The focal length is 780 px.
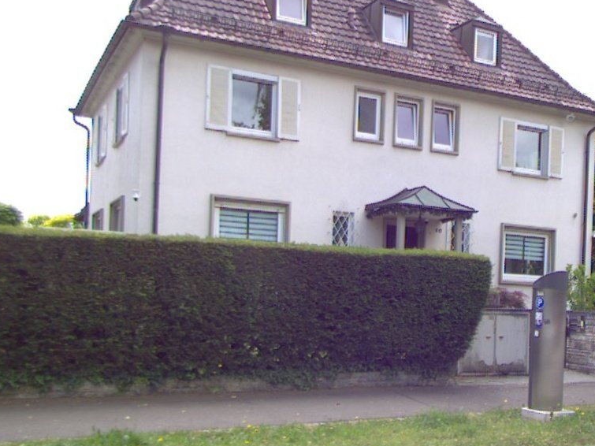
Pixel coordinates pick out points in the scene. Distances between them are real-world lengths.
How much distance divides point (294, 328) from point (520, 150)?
16.2 m

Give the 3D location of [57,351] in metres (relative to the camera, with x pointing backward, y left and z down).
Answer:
(-10.16, 2.97, 1.56)

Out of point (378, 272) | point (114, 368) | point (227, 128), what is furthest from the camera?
point (227, 128)

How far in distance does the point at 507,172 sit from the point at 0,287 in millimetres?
14905

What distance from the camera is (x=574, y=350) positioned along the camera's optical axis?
14.2 metres

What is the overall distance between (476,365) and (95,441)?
7.48 meters

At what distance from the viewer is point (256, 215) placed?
18.7 metres

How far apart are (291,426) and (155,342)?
2.90 m

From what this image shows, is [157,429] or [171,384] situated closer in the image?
[157,429]

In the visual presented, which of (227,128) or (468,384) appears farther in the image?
(227,128)

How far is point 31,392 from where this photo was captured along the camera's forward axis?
10017 millimetres

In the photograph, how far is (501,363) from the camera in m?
13.3

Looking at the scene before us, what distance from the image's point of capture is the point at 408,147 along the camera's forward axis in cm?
2008

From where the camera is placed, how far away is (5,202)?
2645 cm

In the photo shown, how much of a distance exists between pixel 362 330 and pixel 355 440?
377 cm

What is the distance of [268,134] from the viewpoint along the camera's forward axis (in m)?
18.7

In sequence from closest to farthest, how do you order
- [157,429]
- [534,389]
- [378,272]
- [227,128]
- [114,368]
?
[157,429], [534,389], [114,368], [378,272], [227,128]

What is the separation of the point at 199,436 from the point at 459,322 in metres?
5.19

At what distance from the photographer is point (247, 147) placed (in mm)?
18535

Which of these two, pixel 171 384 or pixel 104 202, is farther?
pixel 104 202

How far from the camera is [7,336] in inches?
392

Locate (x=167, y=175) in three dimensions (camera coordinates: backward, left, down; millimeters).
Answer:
(-17870, 2792, -969)

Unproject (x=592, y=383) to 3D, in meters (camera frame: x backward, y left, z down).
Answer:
(-12.26, -4.91, 2.55)
